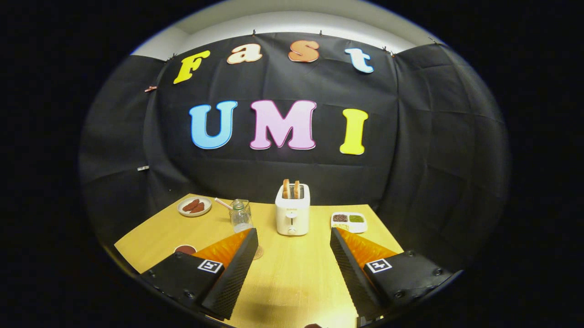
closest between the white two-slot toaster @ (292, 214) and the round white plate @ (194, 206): the white two-slot toaster
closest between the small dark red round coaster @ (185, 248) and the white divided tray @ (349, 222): the small dark red round coaster
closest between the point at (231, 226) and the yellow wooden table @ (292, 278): the yellow wooden table @ (292, 278)
